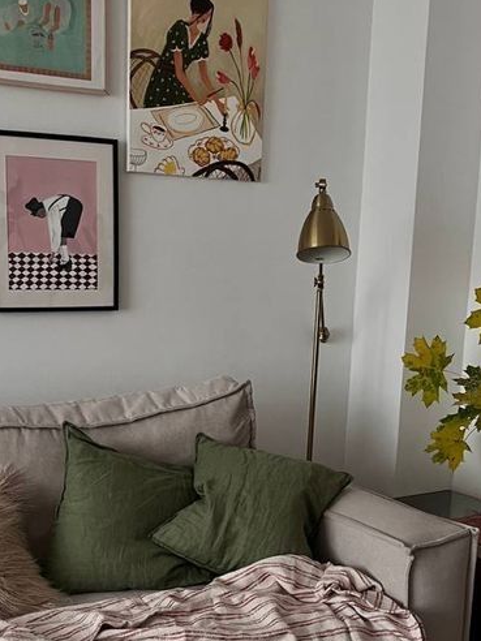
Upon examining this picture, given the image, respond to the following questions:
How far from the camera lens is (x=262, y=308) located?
11.3 ft

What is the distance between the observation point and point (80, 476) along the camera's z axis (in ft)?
8.43

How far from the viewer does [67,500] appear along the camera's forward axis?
256 cm

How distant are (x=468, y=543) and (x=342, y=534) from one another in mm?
332

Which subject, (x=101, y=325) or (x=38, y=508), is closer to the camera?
(x=38, y=508)

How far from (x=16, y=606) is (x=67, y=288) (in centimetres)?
113

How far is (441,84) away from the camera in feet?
11.3

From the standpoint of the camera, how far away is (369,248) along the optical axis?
3.61 metres

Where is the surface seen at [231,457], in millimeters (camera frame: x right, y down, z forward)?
(-25, 381, 2702)

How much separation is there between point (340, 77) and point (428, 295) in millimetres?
817

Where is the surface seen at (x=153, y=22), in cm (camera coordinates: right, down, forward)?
(-27, -90, 316)

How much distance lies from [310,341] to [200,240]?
0.57 metres

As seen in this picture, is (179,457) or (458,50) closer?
(179,457)

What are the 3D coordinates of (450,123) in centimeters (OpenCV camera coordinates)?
(72, -67, 348)

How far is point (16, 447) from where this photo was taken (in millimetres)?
2623

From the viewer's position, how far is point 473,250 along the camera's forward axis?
360 cm

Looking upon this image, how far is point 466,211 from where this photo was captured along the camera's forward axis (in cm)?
356

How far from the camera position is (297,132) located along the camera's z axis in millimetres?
3486

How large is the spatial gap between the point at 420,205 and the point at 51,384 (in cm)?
139

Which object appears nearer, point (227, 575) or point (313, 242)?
point (227, 575)

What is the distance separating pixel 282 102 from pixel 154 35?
510 millimetres
